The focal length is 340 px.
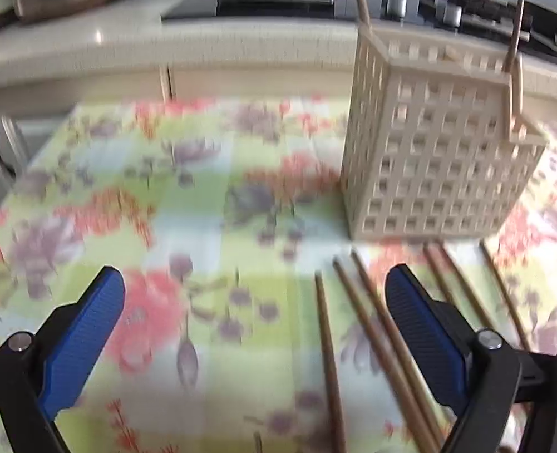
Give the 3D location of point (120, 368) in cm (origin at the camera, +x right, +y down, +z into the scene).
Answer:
(-9.5, 9.1, 18.4)

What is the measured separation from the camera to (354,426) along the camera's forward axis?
6.69 inches

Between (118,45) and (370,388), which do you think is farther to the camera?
(118,45)

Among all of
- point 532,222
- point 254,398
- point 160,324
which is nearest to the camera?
point 254,398

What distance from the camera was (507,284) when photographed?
0.235 metres

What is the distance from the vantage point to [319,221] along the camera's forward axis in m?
0.280

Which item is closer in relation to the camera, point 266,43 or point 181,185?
point 181,185

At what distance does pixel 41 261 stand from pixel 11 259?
0.112 feet

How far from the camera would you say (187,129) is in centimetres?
36.6

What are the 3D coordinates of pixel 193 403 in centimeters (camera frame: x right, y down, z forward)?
(-4.6, 10.4, 17.6)

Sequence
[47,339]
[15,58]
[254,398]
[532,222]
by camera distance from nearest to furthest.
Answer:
[47,339]
[254,398]
[532,222]
[15,58]

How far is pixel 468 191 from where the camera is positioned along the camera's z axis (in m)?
0.223

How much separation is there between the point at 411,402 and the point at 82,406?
0.194m

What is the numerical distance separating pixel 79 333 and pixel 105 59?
38.9 centimetres

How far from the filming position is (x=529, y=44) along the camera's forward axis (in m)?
0.483

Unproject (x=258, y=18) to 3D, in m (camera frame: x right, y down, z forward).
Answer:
(-0.023, -0.273, 0.394)

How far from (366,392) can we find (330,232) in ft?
0.425

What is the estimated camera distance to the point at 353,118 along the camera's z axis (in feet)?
0.809

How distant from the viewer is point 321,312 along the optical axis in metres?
0.221

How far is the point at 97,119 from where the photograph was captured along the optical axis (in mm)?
381

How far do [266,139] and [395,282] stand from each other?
0.274 metres

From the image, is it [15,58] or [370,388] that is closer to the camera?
[370,388]

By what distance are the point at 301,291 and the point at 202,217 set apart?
0.104m
